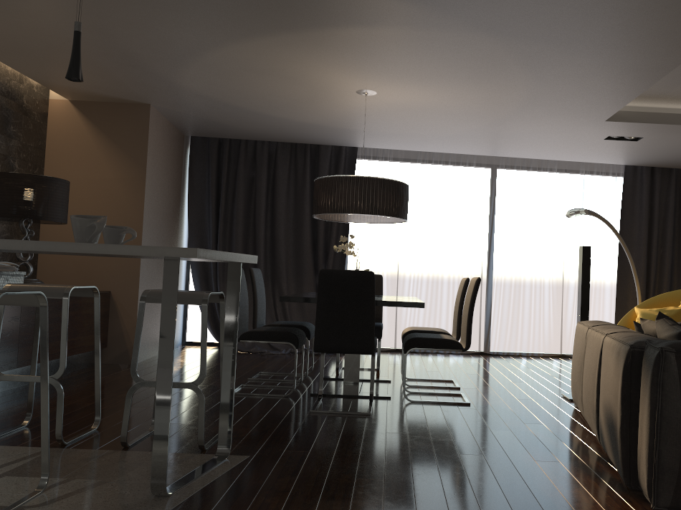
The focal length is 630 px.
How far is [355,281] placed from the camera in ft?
13.9

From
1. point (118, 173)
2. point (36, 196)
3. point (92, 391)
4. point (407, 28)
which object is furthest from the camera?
point (118, 173)

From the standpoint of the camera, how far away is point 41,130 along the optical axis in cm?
627

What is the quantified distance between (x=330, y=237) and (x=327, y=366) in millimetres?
1977

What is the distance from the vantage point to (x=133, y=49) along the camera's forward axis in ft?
15.6

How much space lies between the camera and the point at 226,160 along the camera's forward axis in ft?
25.6

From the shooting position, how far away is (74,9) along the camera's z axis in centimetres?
411

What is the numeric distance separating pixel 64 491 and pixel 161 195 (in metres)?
4.51

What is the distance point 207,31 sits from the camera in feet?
14.0

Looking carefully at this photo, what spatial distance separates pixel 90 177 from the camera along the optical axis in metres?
6.30

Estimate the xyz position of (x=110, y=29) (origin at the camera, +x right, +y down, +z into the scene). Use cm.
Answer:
(-153, -151, 439)

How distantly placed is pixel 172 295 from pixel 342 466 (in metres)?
1.18

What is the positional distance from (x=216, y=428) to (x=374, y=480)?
1.25 m

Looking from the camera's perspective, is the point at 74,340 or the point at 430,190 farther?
the point at 430,190

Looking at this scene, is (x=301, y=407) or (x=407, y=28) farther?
(x=301, y=407)

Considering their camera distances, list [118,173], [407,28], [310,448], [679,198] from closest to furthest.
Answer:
1. [310,448]
2. [407,28]
3. [118,173]
4. [679,198]

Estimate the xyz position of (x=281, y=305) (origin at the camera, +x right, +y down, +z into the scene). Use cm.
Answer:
(-71, 62, 780)

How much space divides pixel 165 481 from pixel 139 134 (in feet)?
14.5

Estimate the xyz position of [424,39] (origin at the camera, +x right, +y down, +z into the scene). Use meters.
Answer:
(0.55, -1.42, 4.10)

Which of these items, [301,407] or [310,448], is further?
[301,407]

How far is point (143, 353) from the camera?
21.2 ft

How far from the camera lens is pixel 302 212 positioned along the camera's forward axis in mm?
7832

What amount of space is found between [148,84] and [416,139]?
9.35 ft
